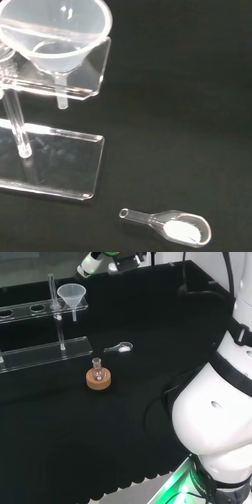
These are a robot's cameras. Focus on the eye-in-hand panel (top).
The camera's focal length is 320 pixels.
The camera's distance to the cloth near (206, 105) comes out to 0.512 meters.
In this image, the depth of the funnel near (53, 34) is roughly 0.285 meters.
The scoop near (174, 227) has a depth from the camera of 0.382 meters.
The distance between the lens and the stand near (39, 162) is 0.420 meters.
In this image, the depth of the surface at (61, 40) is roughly 0.283 meters.
